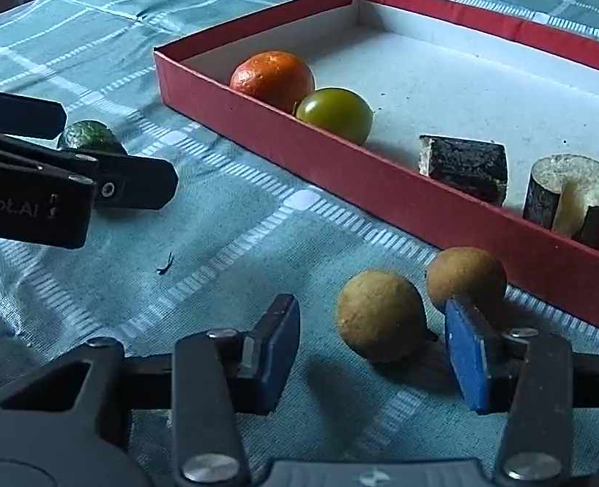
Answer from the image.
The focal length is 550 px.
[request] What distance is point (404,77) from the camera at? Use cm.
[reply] It's 32.2 centimeters away.
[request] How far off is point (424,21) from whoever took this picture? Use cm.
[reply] 36.0 centimeters or so.
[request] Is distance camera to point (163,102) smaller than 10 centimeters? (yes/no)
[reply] No.
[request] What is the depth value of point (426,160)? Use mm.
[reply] I'd estimate 201 millimeters.
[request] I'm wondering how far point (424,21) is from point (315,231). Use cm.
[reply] Roughly 22.2 centimeters in a straight line.
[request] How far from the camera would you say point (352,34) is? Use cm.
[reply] Its depth is about 38.3 centimeters.
